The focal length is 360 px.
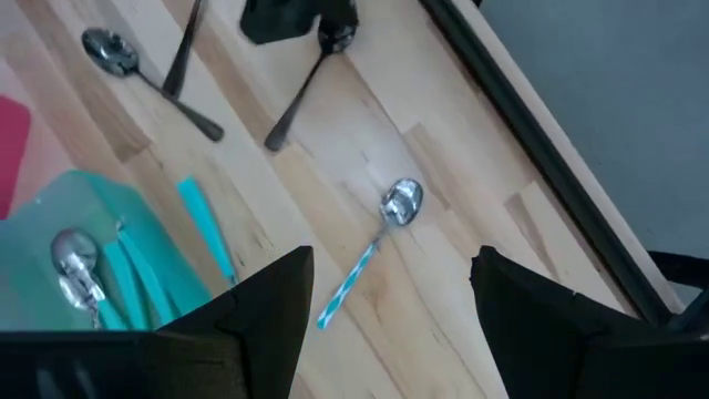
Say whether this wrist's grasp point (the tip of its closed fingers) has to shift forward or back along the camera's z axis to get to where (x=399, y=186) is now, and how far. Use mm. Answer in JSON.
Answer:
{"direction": "forward", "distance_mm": 260}

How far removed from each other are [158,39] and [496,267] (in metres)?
0.427

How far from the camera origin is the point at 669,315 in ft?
1.131

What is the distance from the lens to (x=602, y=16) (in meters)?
1.215

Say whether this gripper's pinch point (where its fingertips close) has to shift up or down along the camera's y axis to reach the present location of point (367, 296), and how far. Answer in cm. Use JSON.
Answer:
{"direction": "down", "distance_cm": 7.9}

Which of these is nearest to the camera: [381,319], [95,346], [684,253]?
[95,346]

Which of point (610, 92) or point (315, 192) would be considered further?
point (610, 92)

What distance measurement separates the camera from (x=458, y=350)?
1.200 ft

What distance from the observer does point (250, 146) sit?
1.233ft

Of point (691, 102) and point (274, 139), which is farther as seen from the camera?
point (691, 102)

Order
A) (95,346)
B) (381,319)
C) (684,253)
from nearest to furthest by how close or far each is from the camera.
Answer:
(95,346) → (381,319) → (684,253)

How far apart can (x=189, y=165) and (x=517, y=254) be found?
0.353m

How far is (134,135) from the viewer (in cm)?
37.8

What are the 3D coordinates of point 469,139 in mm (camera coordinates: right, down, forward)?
(113, -64, 371)

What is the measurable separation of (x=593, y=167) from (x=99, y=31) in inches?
52.88

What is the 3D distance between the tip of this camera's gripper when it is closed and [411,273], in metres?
0.269

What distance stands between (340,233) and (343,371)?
0.142 metres

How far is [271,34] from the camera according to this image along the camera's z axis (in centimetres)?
24.4

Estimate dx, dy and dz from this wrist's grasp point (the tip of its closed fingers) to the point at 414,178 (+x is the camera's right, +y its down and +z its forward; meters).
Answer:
(0.047, -0.042, 0.262)

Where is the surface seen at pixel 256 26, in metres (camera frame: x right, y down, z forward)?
(-0.070, -0.119, 0.242)

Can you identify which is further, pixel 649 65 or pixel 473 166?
pixel 649 65

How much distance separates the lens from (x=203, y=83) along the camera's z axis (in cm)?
37.9

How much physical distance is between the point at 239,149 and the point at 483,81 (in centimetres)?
26.0

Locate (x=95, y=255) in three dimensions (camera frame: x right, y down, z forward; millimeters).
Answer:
(-272, 56, 367)

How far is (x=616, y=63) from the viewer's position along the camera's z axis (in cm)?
120.7

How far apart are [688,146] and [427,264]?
134.1 centimetres

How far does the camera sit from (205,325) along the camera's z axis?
0.061m
